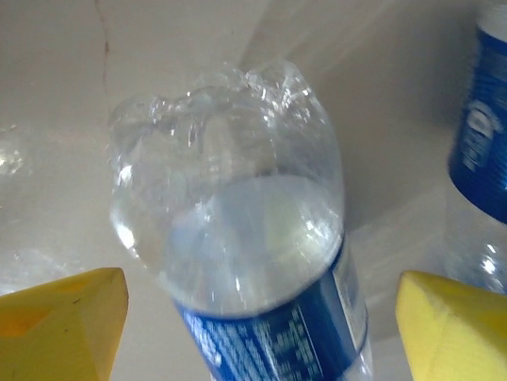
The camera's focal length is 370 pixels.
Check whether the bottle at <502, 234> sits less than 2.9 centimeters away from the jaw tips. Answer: Nope
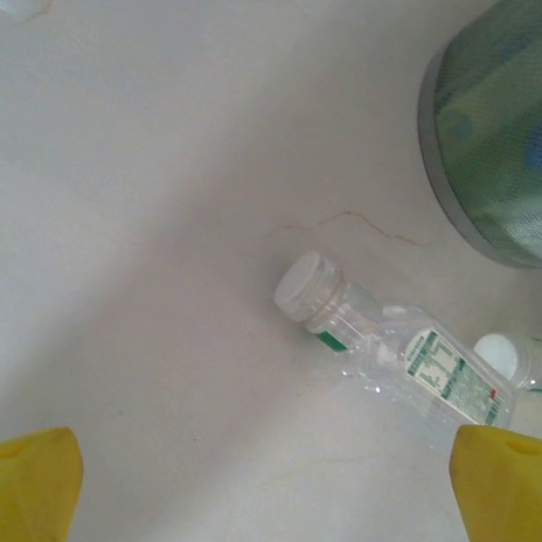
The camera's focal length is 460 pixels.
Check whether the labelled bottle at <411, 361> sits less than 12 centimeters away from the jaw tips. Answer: Nope
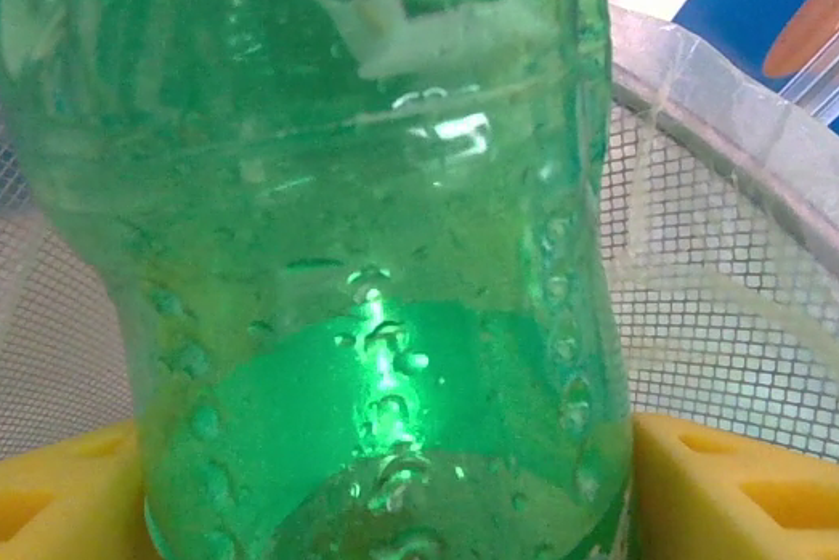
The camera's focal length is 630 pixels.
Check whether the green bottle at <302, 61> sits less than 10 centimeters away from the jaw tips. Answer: Yep
